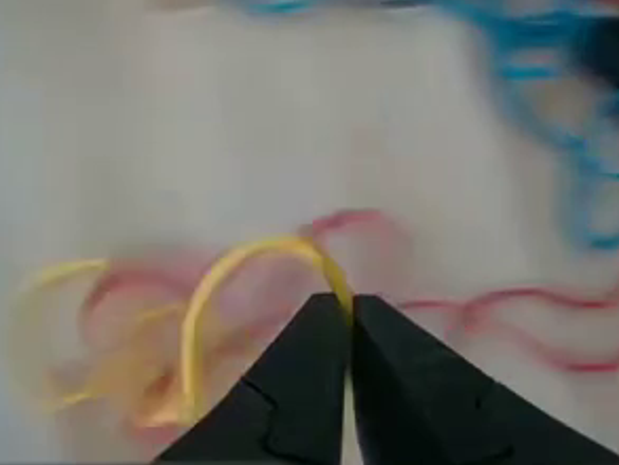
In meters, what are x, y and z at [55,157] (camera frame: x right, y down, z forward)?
(-0.069, -0.020, 0.183)

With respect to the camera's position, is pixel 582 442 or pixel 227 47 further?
pixel 227 47

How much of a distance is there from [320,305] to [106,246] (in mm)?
96

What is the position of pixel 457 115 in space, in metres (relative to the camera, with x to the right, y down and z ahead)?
(0.044, -0.035, 0.203)

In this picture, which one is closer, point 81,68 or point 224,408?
point 224,408

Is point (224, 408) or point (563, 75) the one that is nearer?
point (224, 408)

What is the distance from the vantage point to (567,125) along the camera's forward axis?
8.15 inches

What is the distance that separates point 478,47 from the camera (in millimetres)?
208

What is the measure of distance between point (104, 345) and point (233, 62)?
0.087 meters

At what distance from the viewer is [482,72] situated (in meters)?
0.207

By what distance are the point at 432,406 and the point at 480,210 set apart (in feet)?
0.443

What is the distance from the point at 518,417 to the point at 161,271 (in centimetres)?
12.8

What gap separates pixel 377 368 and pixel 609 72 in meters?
0.157

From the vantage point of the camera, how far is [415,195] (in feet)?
0.642

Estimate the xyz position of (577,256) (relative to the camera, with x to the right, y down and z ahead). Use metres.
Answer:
(0.077, 0.007, 0.199)

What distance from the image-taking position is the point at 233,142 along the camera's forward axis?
7.52 inches

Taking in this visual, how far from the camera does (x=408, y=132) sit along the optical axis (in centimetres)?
19.9

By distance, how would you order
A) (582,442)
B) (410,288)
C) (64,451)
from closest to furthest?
(582,442) → (64,451) → (410,288)

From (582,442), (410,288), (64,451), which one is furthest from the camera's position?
(410,288)

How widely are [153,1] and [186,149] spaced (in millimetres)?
46

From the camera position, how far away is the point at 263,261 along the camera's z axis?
18.6cm

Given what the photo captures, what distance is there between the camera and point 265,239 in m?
0.187

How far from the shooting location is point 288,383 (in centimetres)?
7.5
